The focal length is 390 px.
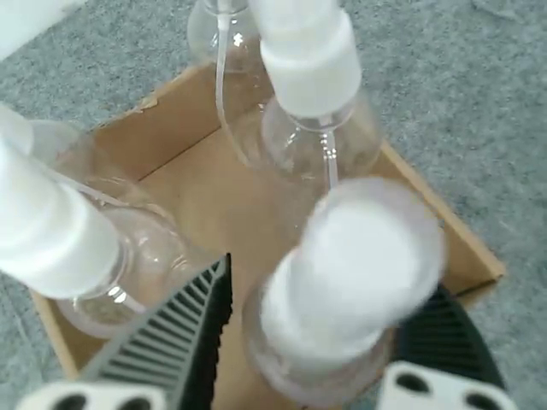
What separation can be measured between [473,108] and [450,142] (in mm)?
27

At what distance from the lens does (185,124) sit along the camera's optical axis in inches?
10.10

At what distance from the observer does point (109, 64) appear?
0.987 ft

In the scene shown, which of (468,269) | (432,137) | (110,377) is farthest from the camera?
(432,137)

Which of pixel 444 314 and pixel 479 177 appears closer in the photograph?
pixel 444 314

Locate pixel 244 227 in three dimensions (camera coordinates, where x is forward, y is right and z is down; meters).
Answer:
(0.247, -0.017, 0.012)

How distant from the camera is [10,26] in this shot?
11.33 inches

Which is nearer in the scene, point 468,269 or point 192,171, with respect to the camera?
point 468,269

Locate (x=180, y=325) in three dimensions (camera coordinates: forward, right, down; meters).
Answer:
(0.094, -0.022, 0.029)

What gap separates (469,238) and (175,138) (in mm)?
187

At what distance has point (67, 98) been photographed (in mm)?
293

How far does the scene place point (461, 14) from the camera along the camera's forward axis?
0.263 metres

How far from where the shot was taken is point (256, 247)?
24.2 cm

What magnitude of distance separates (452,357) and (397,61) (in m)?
0.229

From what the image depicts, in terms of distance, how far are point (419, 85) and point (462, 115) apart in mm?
34

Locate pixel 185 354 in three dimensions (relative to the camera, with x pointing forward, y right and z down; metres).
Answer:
(0.086, -0.019, 0.033)

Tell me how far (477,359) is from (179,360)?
0.065 m

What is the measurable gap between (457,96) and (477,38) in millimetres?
45

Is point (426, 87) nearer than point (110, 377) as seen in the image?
No

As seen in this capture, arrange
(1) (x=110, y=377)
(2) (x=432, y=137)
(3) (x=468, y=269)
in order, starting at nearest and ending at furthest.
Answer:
(1) (x=110, y=377)
(3) (x=468, y=269)
(2) (x=432, y=137)

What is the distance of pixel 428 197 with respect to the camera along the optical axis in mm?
181

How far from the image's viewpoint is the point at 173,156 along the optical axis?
0.272 metres

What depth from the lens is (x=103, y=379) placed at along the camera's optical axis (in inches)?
3.10
